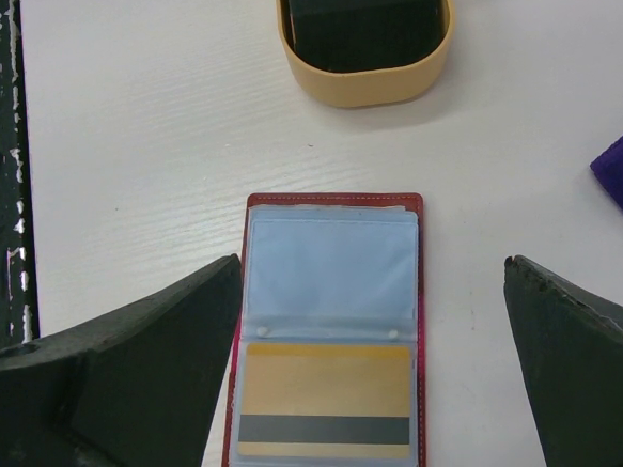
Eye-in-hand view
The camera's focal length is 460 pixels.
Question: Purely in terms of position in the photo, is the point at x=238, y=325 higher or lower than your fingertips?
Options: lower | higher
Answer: lower

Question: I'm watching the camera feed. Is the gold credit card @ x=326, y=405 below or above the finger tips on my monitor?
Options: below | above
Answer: below

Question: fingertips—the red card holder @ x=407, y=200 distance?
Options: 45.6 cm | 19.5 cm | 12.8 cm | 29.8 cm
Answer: 12.8 cm

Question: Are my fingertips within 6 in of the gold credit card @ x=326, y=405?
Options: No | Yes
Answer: Yes

